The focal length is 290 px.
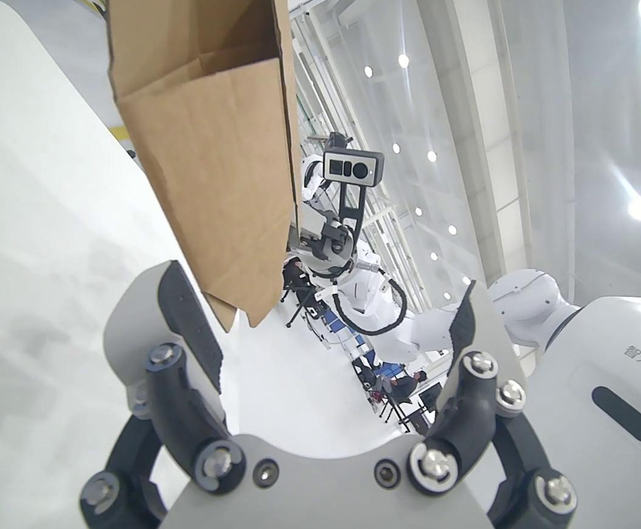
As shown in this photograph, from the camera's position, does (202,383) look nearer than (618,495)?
Yes

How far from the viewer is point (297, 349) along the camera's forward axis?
325.6cm

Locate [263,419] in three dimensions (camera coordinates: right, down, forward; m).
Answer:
(-0.368, 1.004, 1.848)

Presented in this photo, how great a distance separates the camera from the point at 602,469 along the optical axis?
0.875 ft

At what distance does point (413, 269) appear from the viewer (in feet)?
21.528

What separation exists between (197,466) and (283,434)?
221.1 centimetres

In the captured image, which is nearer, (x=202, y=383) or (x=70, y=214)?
(x=202, y=383)

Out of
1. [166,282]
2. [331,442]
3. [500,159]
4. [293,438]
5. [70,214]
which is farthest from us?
[500,159]

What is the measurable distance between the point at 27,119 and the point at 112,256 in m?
0.177

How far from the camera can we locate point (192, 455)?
63 millimetres

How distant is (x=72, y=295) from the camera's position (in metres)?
0.248

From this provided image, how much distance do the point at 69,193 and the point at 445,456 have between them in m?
0.415

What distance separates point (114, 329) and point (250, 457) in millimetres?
55

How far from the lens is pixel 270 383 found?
7.301 feet

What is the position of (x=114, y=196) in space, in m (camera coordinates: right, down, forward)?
(-0.285, -0.095, 0.397)

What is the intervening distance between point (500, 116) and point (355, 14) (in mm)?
2927

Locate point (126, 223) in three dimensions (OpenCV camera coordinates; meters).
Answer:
(-0.262, -0.056, 0.389)

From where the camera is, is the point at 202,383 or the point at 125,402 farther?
the point at 125,402

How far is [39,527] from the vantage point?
5.46 inches

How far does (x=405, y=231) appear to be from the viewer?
6.469 meters

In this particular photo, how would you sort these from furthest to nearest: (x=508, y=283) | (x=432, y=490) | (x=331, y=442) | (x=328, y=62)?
(x=328, y=62) > (x=331, y=442) > (x=508, y=283) > (x=432, y=490)

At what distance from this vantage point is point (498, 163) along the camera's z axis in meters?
4.517

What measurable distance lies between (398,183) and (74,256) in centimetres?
648.3
